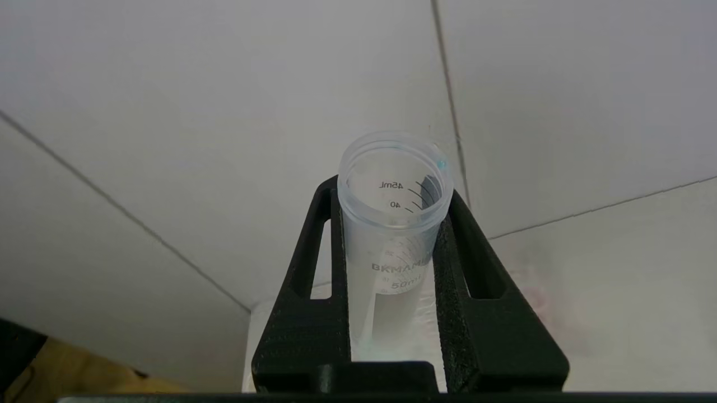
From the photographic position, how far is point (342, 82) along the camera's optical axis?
0.339 m

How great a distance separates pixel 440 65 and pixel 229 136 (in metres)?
0.221

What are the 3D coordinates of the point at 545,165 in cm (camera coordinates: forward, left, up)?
(46.1, -24.5, 4.2)

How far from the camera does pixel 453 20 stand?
30.9cm

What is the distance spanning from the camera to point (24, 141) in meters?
0.361

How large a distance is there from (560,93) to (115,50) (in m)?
0.428

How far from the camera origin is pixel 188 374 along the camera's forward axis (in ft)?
3.103

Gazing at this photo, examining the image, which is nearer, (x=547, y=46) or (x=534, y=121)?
(x=547, y=46)

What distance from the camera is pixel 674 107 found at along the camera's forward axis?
41.4 cm

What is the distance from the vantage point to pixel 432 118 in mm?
382

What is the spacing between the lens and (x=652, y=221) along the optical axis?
51.1 cm

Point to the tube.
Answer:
(392, 224)

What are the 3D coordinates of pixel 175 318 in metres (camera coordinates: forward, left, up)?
(0.687, 0.344, -0.230)

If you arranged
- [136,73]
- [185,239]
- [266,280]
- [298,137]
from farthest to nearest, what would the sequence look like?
[266,280] > [185,239] > [298,137] > [136,73]

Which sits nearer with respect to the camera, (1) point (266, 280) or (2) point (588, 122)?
(2) point (588, 122)

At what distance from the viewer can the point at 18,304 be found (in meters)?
0.622

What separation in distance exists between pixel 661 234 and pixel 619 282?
3.92 inches

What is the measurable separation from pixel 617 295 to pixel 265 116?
485mm
